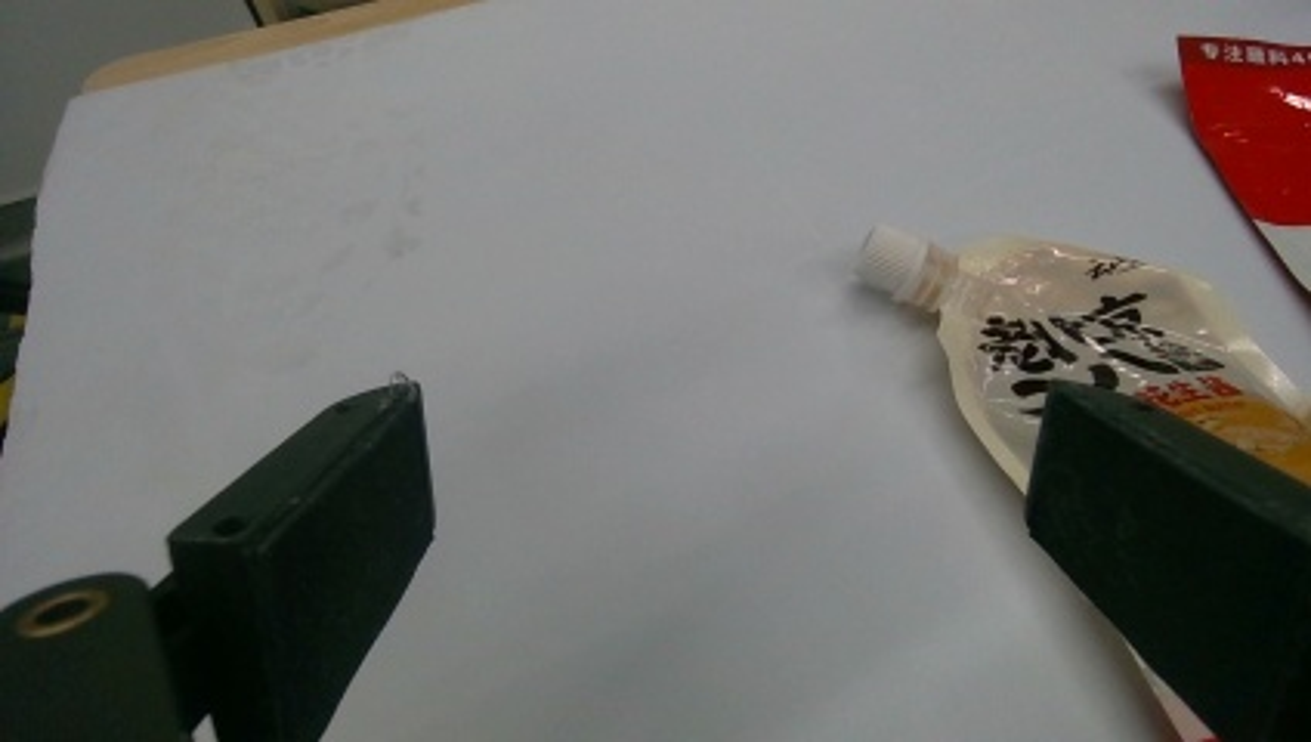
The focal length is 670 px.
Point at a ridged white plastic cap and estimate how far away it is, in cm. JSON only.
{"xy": [895, 255], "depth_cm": 19.6}
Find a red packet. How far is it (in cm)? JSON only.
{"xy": [1244, 75], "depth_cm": 26.6}
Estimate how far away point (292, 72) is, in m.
0.319
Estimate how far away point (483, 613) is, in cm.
15.5
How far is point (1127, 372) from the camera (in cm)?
17.7
